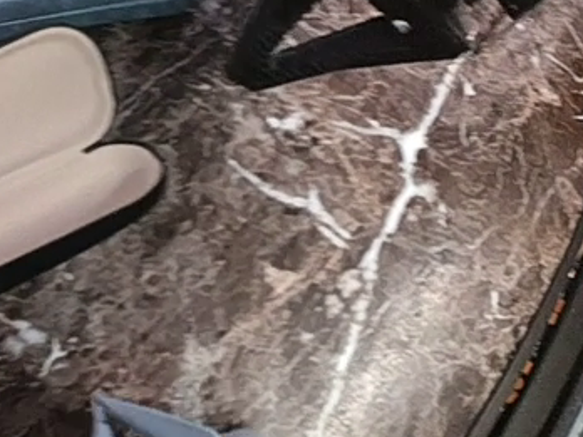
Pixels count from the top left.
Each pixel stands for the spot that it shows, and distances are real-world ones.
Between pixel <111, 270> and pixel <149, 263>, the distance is 0.02 m.
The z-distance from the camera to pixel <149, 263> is 0.25 m.
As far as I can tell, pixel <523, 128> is 0.33 m from the camera.
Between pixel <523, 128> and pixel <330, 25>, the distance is 0.13 m.
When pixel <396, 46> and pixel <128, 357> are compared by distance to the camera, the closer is pixel <396, 46>.
